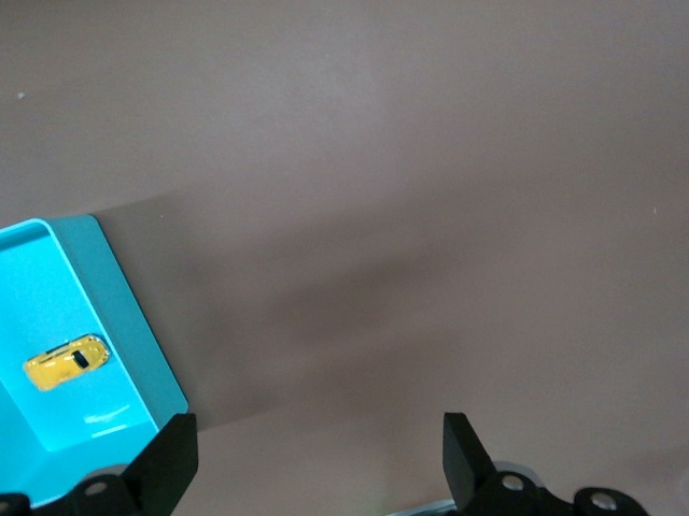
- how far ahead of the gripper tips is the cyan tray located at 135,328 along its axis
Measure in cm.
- ~35.6 centimetres.
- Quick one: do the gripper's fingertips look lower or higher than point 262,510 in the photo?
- Higher.
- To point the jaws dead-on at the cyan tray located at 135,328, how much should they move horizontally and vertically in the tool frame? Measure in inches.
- 10.2 inches to the left and 2.1 inches down.
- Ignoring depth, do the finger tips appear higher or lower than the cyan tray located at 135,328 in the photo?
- Lower.
